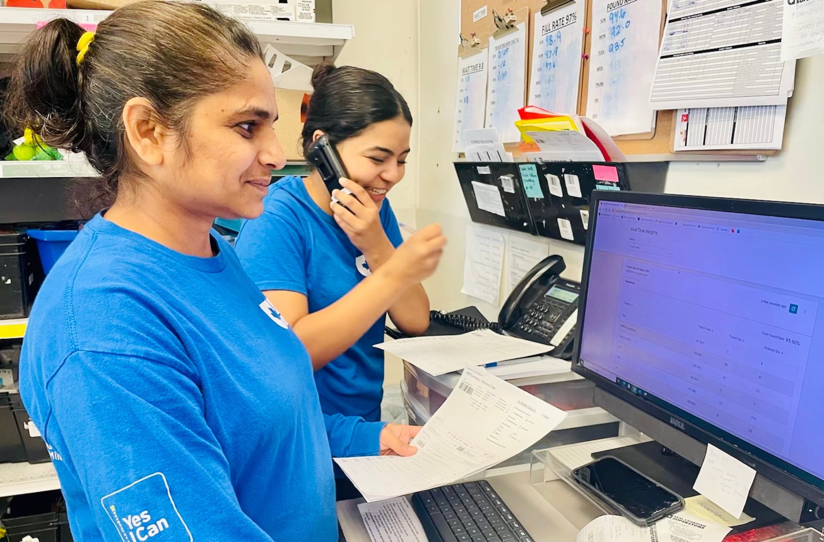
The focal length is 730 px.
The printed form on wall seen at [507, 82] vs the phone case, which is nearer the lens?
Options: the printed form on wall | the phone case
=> the phone case
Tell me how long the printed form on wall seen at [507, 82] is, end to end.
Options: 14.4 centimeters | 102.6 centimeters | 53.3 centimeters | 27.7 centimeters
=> 27.7 centimeters
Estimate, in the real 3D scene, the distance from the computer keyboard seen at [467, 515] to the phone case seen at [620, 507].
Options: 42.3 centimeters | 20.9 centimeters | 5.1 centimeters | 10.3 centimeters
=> 20.9 centimeters
